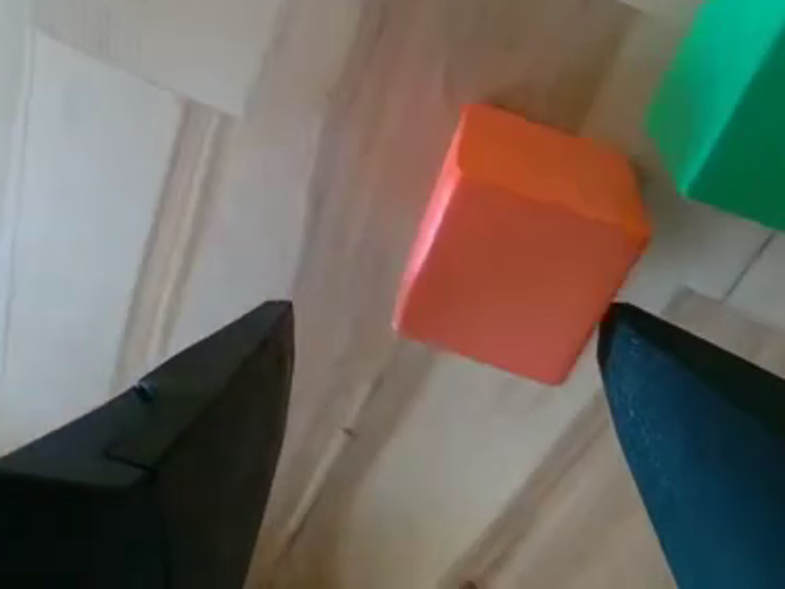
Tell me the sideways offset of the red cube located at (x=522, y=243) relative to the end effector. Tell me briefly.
Maybe 0.8 cm right.

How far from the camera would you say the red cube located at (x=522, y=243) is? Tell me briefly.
Maybe 9.8 cm.

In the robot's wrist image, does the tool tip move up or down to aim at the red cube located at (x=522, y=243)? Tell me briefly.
Up in the wrist-cam view.

